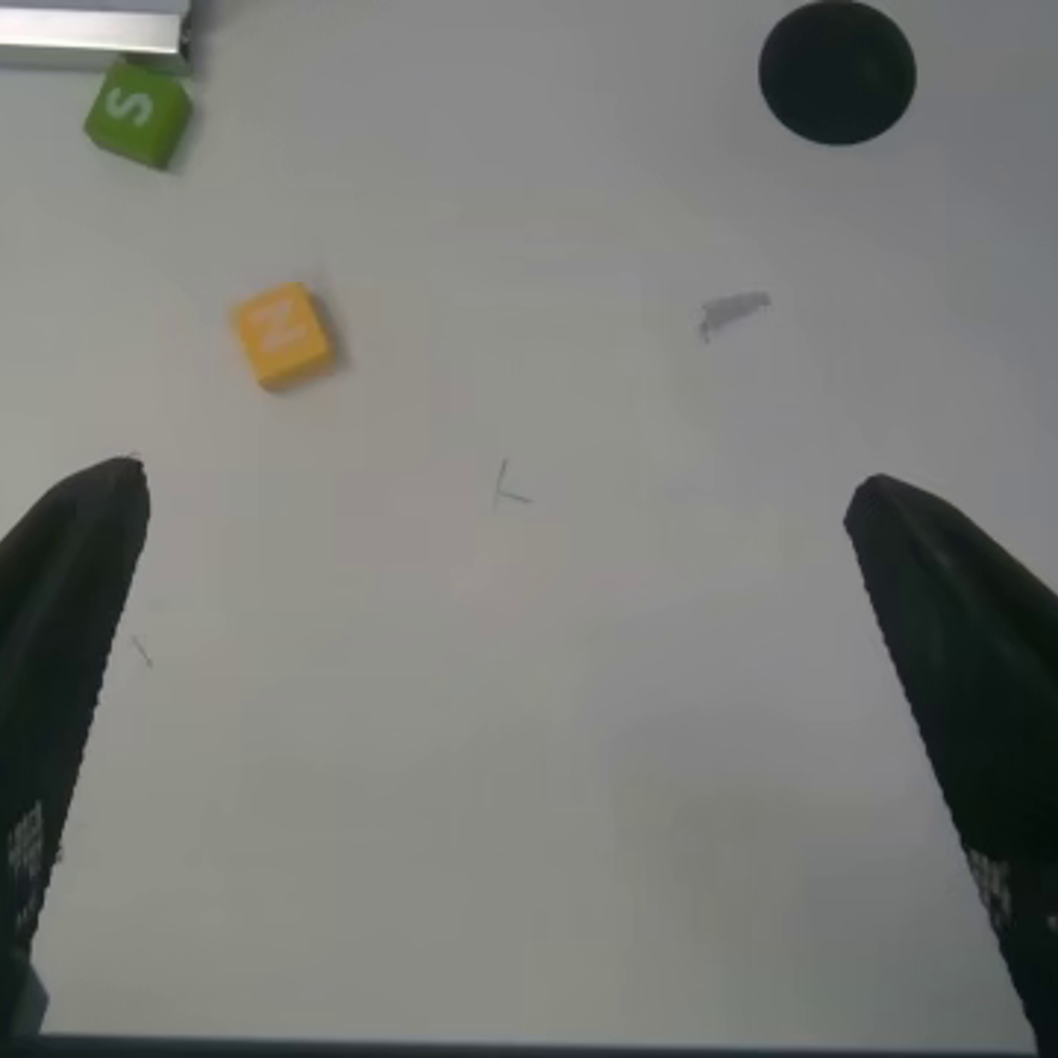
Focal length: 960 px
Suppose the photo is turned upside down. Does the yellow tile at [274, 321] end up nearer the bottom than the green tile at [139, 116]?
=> no
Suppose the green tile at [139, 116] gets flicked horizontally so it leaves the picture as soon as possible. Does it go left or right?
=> left
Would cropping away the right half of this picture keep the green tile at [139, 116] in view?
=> yes
